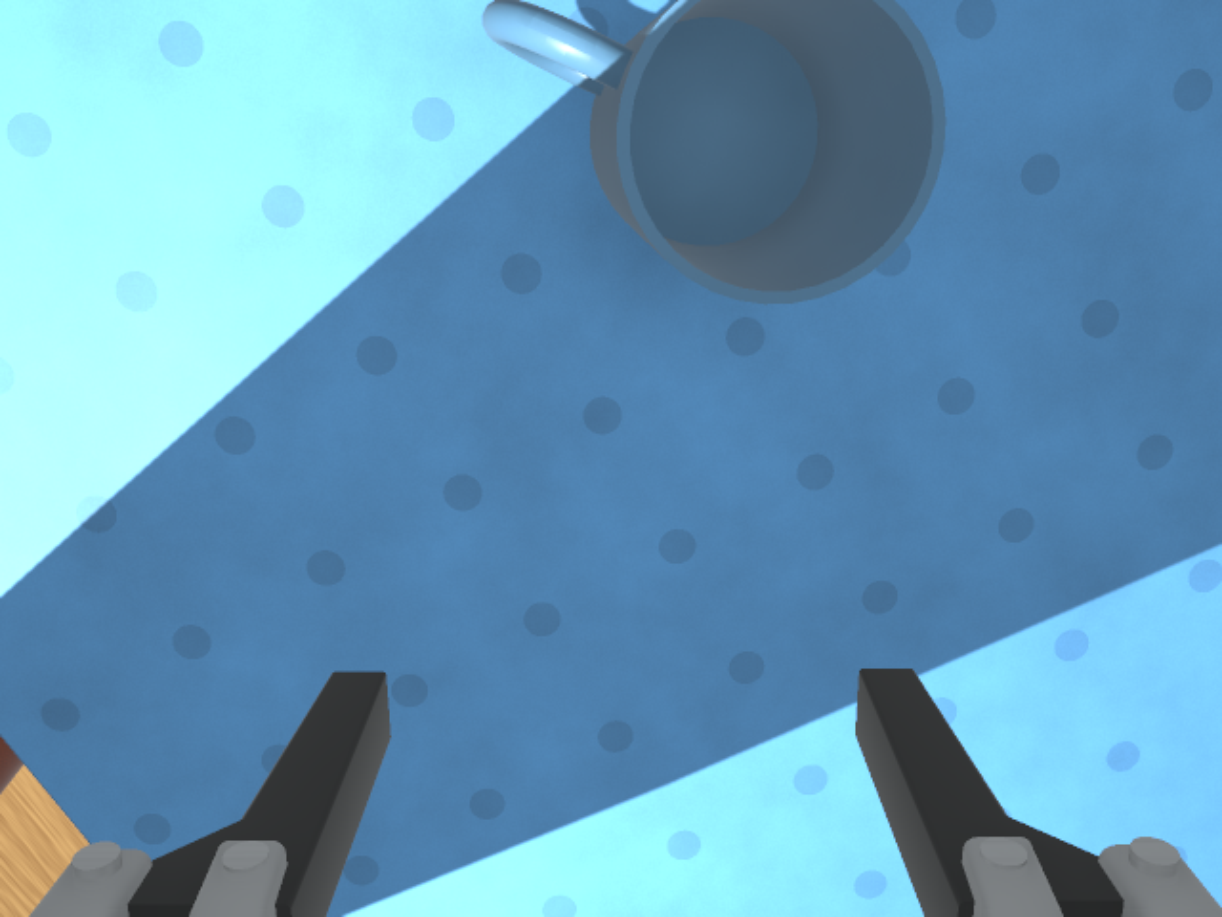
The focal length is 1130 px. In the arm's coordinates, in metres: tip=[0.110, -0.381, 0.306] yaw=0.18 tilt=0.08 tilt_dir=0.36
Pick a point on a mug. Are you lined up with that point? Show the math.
Mug: at (755, 132)
Where the gripper would land: (565, 368)
Error right in the image ≈ 0.061 m
Error up in the image ≈ 0.075 m
Image right, in the arm's axes = (cos(yaw), sin(yaw)) = (cos(0.18), sin(0.18)) = (0.984, 0.179)
Image up, in the arm's axes = (-sin(yaw), cos(yaw)) = (-0.179, 0.984)
Move = error right × image right + error up × image up = 0.061 × (0.984, 0.179) + 0.075 × (-0.179, 0.984) = (0.047, 0.085) m
Target = tip + move = (0.110, -0.381) + (0.047, 0.085) = (0.157, -0.296) m
Length of the move = √(0.047² + 0.085²) = 0.097 m
Lined up (within 0.02 m)? 0.097 ≥ 0.02, so no
